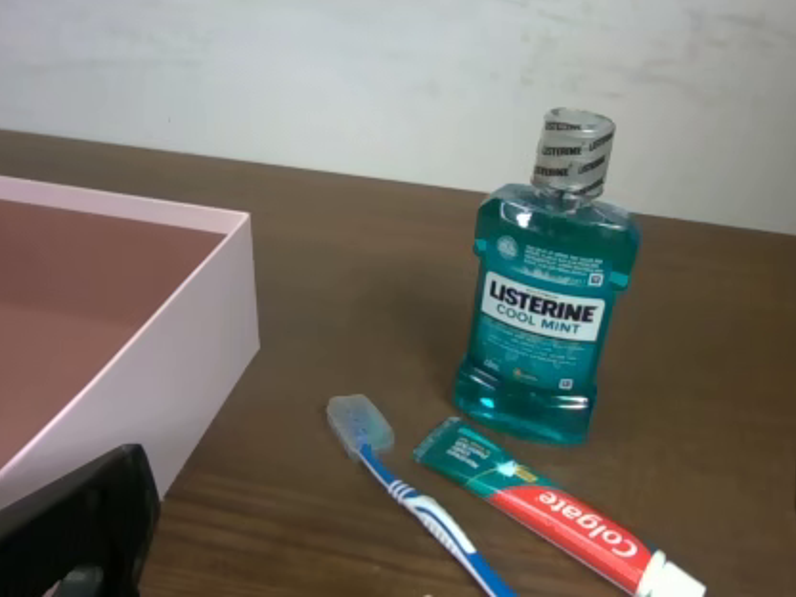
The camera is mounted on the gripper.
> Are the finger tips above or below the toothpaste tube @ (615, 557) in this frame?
Above
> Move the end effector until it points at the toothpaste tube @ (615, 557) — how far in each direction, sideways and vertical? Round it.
7 cm right, 15 cm down
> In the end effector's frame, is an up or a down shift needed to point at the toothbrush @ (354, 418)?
Down
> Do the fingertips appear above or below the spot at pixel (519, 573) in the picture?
Above
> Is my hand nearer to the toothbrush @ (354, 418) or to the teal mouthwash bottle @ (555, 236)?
The teal mouthwash bottle
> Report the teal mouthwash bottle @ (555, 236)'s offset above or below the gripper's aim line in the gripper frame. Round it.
4 cm down
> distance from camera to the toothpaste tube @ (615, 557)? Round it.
26 cm
